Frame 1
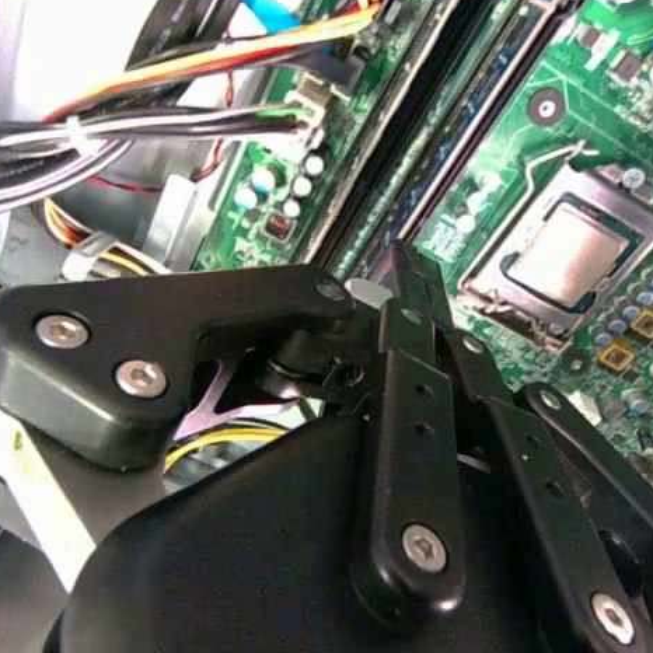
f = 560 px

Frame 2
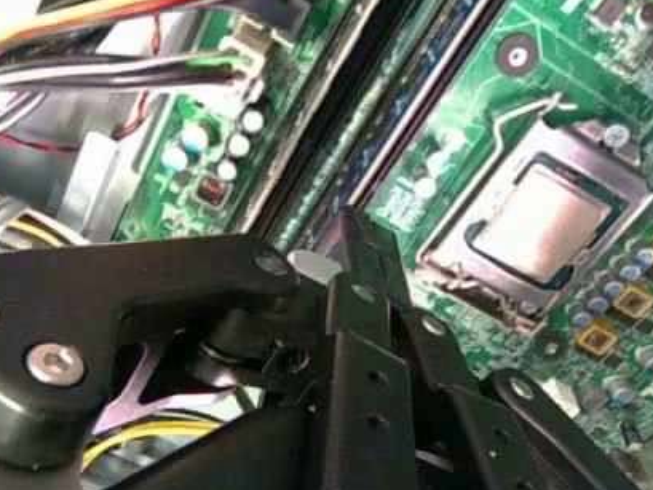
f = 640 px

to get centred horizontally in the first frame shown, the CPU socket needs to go left.
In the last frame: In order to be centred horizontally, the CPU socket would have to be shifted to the left.
